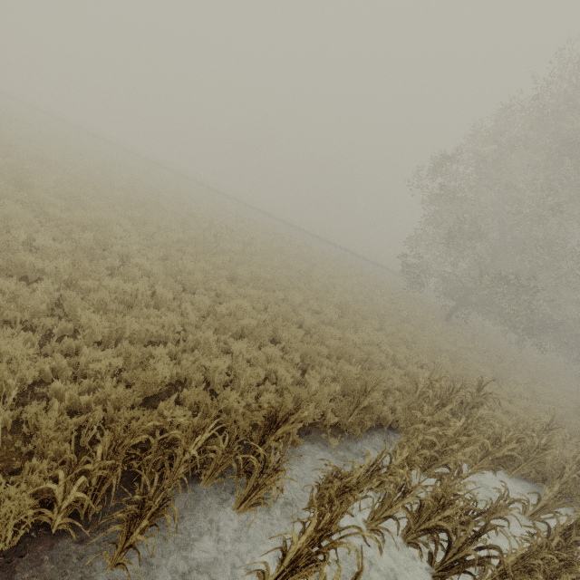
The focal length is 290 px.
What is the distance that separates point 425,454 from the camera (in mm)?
6047

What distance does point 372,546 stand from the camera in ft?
16.2

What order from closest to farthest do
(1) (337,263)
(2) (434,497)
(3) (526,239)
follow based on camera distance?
(2) (434,497)
(3) (526,239)
(1) (337,263)

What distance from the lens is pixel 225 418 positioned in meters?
5.52

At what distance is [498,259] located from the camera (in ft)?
67.9

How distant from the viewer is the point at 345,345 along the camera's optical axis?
1052 cm

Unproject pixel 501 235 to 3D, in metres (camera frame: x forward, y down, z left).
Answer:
(20.75, -3.92, -15.14)

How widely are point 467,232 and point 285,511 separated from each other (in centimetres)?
1997

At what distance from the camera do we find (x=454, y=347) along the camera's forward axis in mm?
16453

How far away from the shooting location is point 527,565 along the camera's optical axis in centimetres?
454

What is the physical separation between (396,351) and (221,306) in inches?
282

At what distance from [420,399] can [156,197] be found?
62.4 feet

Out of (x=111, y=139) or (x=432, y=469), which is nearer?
(x=432, y=469)

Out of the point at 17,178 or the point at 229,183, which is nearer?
the point at 17,178

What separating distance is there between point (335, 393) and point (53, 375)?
6.10m

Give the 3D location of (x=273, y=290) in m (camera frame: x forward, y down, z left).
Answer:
(13.15, 0.02, 0.76)

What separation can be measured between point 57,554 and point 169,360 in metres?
3.22

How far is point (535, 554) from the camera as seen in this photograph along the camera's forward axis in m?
4.62

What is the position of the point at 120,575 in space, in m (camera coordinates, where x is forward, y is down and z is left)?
(3.25, 3.19, 1.89)

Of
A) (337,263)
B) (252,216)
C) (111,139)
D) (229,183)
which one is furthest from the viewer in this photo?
(229,183)

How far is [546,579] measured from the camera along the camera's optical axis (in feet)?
15.8

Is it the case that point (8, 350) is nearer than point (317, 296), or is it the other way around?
point (8, 350)
